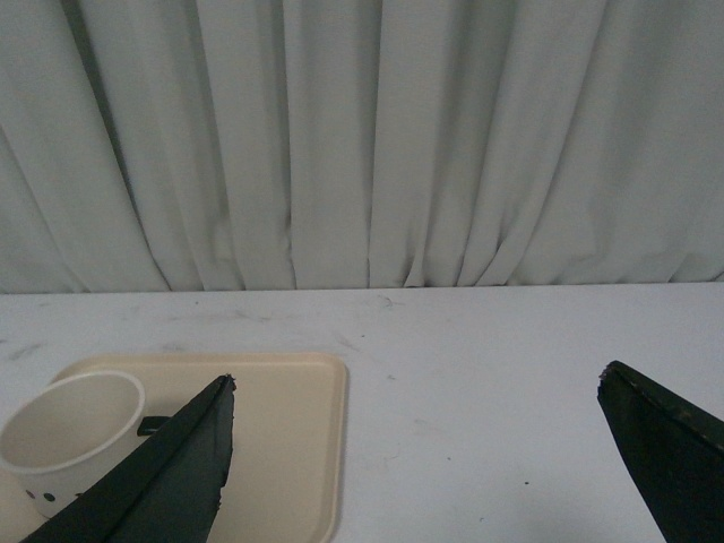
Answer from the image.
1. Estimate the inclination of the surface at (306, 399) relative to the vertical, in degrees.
Around 88 degrees.
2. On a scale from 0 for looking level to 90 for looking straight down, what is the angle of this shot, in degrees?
Around 30 degrees.
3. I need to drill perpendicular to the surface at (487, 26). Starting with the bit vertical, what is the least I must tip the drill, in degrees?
Around 88 degrees.
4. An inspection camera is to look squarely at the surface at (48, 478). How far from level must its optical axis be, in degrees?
Around 2 degrees.
